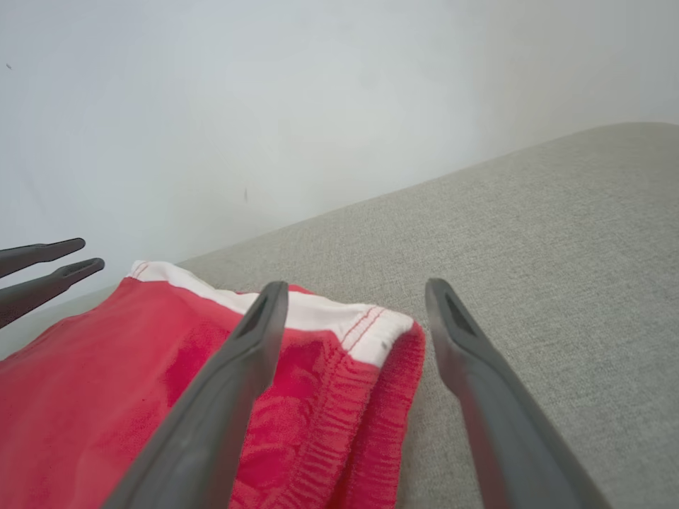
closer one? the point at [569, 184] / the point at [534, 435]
The point at [534, 435], it seems.
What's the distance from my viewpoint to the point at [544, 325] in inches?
It's roughly 6.0 in from the lens.
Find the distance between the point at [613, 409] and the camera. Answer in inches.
It's 4.5 in away.
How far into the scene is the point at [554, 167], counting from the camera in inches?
The camera is 10.9 in from the point at [554, 167].
